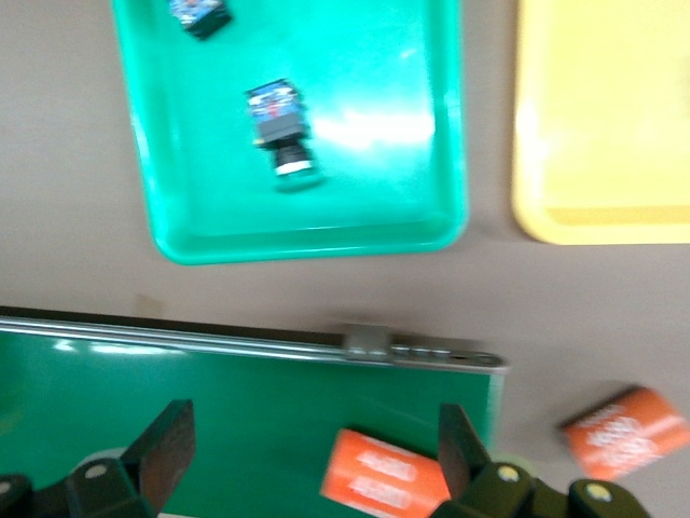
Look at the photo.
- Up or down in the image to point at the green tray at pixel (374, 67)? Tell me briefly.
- Shift up.
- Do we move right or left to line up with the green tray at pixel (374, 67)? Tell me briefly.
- Right, as far as I can tell.
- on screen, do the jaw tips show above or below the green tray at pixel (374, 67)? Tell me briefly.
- In the image, the jaw tips are below the green tray at pixel (374, 67).
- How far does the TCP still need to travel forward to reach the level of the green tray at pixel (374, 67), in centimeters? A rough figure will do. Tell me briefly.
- It's 18 cm.
